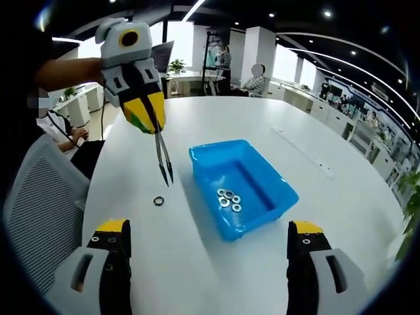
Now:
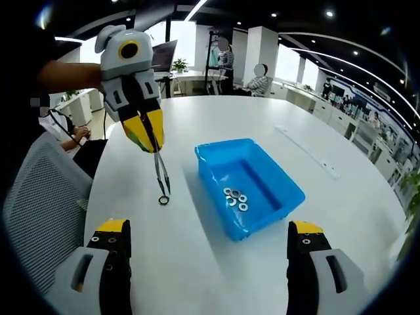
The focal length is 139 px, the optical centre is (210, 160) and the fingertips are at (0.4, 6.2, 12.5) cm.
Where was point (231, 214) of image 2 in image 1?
[224, 215]
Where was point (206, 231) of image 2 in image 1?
[200, 232]
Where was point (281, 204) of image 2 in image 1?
[274, 205]
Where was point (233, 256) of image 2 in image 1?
[227, 257]
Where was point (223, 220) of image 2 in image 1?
[216, 220]
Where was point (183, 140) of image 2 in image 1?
[179, 140]
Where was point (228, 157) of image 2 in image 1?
[222, 159]
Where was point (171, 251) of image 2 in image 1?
[167, 250]
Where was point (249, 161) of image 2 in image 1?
[243, 162]
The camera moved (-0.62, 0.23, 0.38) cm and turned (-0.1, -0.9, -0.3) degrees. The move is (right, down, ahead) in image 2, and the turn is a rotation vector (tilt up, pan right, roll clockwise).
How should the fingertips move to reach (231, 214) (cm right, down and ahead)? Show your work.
Match in image 1: (224, 215)
Lens distortion: small
Without the rotation = (224, 215) rotated by (0.1, 0.9, 0.3) degrees = (226, 215)
Disparity in x = 226 - 231 = -5 px, too small to triangulate
Depth ~ 14.8 cm
Right of the camera ~ 2.3 cm
Down from the camera ~ 6.2 cm
From the fingertips = (right, down, depth) - fingertips = (2.3, 6.2, 14.8) - (0.4, 6.2, 12.5) = (1.9, 0.0, 2.3) cm
Between the fingers? no
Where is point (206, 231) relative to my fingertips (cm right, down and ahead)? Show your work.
Match in image 1: (200, 232)
Lens distortion: small
Without the rotation = (200, 232) rotated by (0.1, 0.9, 0.3) degrees = (202, 232)
Disparity in x = 202 - 206 = -4 px, too small to triangulate
Depth ~ 17.6 cm
Right of the camera ~ -0.6 cm
Down from the camera ~ 10.0 cm
From the fingertips = (right, down, depth) - fingertips = (-0.6, 10.0, 17.6) - (0.4, 6.2, 12.5) = (-1.0, 3.8, 5.1) cm
Between the fingers? no
